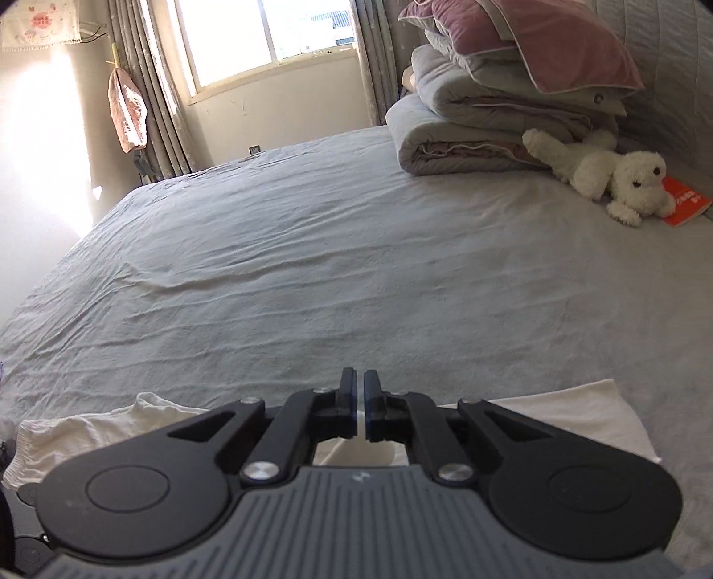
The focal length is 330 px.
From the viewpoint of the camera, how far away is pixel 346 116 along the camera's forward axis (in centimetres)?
219.0

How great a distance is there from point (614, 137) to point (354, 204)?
639 millimetres

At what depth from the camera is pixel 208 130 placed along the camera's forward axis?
2168 millimetres

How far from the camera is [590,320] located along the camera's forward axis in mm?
301

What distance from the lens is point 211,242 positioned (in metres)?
0.652

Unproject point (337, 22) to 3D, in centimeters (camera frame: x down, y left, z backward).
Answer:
(-203.7, 16.1, -184.1)

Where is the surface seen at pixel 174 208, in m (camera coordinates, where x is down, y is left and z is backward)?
(-0.297, 0.623, -0.974)

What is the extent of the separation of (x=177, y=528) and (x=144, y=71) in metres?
2.822

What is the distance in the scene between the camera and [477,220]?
0.506m

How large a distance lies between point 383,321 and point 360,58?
2185mm

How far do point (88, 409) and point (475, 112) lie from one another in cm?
88.0

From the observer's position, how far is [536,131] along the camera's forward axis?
0.521m

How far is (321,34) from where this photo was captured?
189.9cm

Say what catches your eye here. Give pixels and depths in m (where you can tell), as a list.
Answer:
- red book [686,203]
- white plush dog [606,176]: 0.454 m
- stacked bedding [490,124]: 0.621 m
- window [267,40]

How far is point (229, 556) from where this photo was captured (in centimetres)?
3.4

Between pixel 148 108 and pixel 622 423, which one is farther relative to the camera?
pixel 148 108

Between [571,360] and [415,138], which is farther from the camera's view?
[415,138]

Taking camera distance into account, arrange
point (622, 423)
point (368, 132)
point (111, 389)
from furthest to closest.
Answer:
point (368, 132), point (111, 389), point (622, 423)
